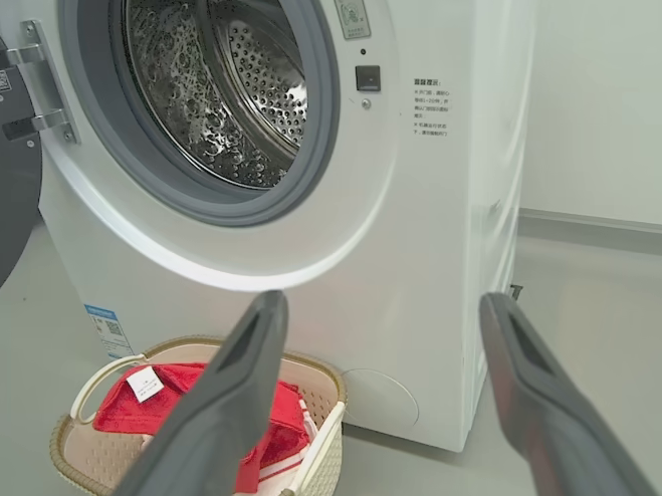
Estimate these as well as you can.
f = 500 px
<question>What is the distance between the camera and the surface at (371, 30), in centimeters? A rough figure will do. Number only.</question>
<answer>41</answer>
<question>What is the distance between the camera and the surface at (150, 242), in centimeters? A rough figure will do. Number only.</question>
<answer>63</answer>
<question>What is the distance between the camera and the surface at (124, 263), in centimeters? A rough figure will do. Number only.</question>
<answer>65</answer>
